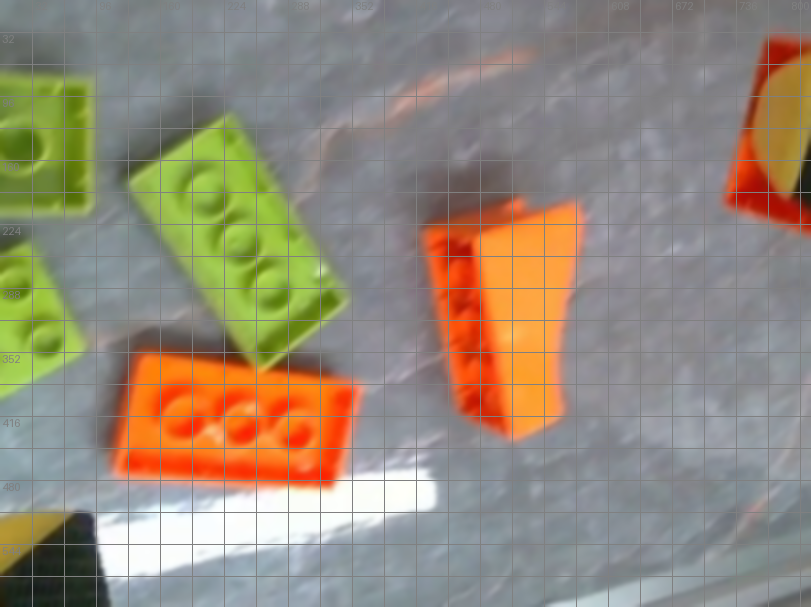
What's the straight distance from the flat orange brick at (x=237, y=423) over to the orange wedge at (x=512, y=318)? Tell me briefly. Looks like 8.4 cm.
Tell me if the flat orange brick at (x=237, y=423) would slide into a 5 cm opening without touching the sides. yep
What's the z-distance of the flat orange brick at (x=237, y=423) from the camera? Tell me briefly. It's about 26.6 cm away.
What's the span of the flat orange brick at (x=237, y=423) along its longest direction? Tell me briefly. Somewhere around 6.6 cm.
